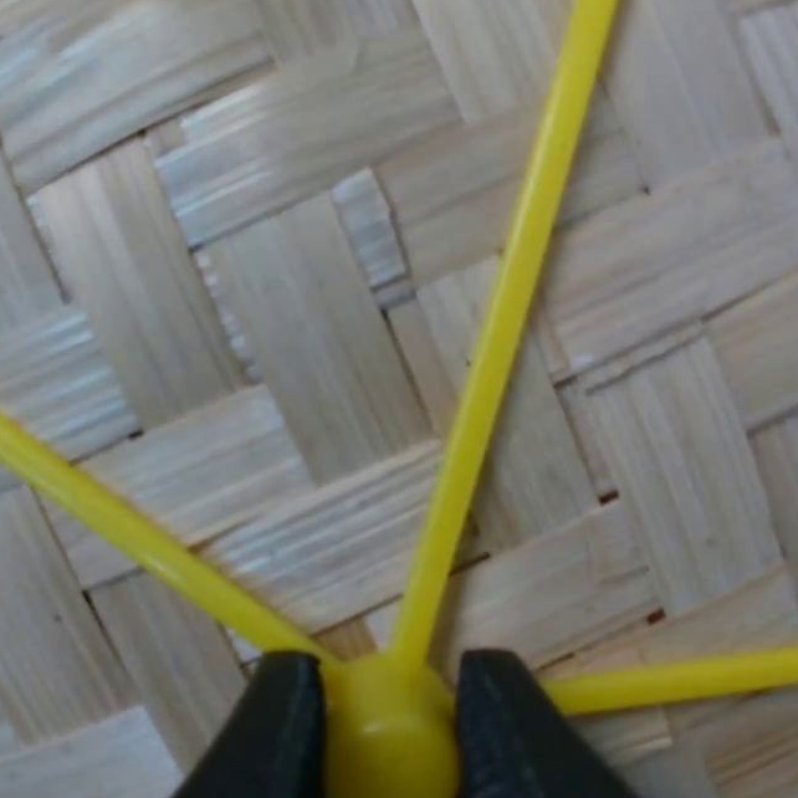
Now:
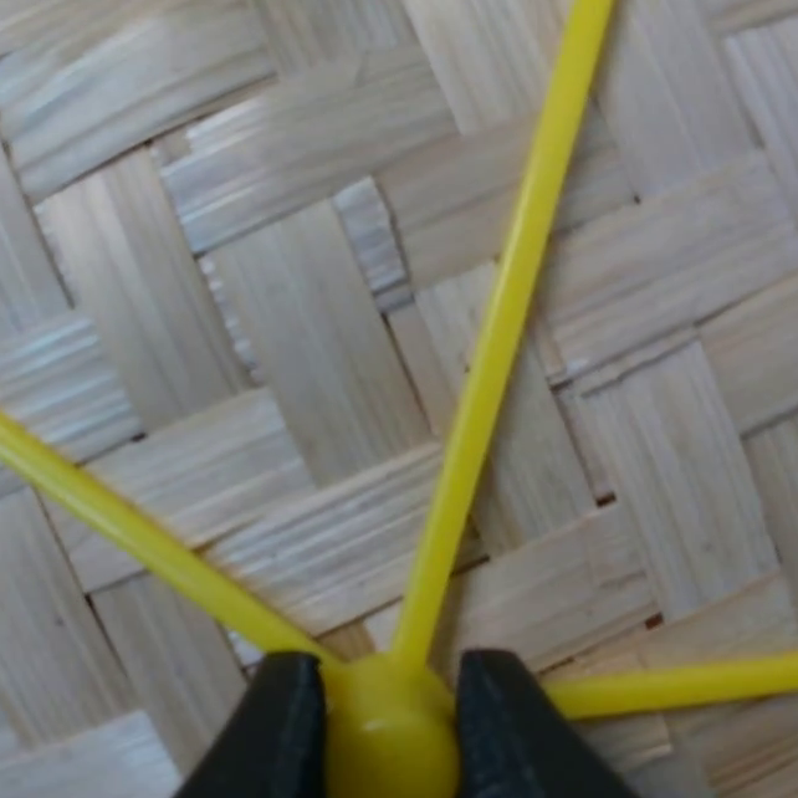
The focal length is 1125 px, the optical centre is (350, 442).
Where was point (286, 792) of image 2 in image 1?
on the gripper
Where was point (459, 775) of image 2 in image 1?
on the gripper
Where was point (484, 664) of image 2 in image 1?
on the gripper
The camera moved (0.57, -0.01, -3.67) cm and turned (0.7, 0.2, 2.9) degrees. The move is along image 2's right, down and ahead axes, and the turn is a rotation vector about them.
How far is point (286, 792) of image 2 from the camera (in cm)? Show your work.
Same point in image 1: it moves with the camera, so can't triangulate
Depth by eye ≈ 8.8 cm
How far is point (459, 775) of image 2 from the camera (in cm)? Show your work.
Same point in image 1: it moves with the camera, so can't triangulate
Depth by eye ≈ 10.7 cm
